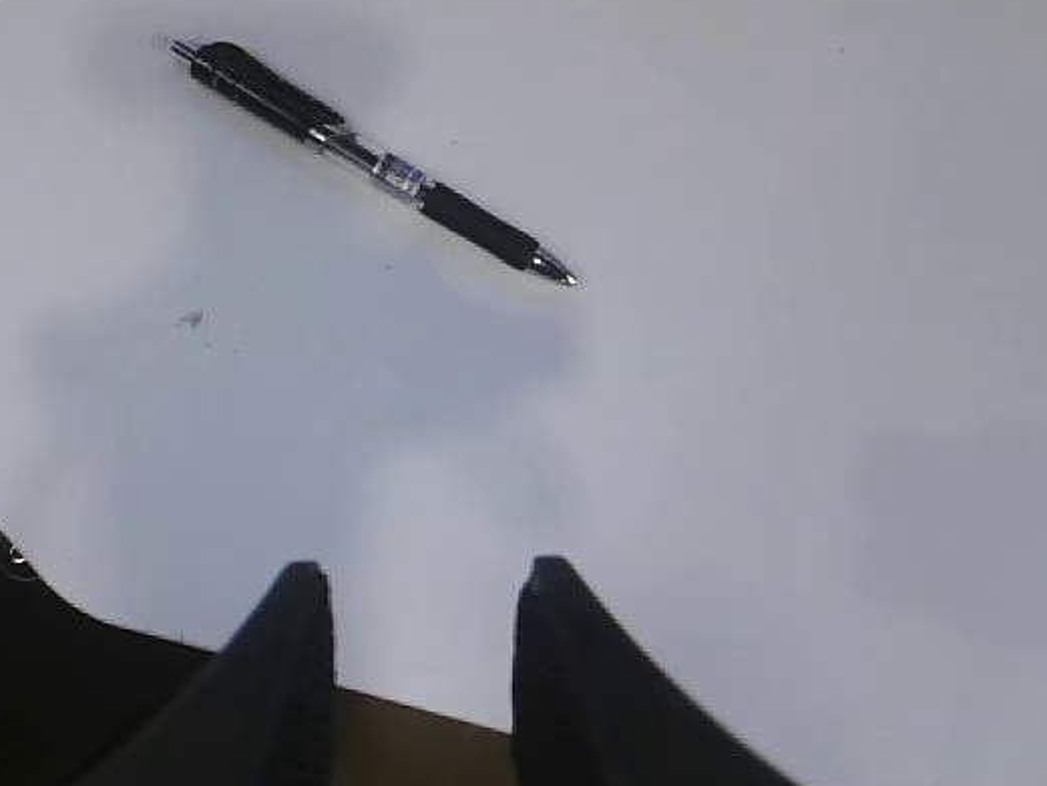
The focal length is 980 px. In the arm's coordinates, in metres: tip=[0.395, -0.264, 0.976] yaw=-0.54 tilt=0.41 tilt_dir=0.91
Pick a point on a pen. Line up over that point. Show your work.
Pen: pixel (222, 67)
Where the gripper would land: (377, 450)
Error right in the image: about -0.048 m
Error up in the image: about 0.121 m
Image right, in the arm's axes = (cos(yaw), sin(yaw)) = (cos(-0.54), sin(-0.54)) = (0.858, -0.514)
Image up, in the arm's axes = (-sin(yaw), cos(yaw)) = (0.514, 0.858)
Move = error right * image right + error up * image up = -0.048 * (0.858, -0.514) + 0.121 * (0.514, 0.858) = (0.021, 0.128) m
Target = tip + move = (0.395, -0.264) + (0.021, 0.128) = (0.416, -0.136) m
Length of the move = sqrt(0.021^2 + 0.128^2) = 0.130 m
Lined up before the move (within 0.02 m)? 0.130 >= 0.02, so no
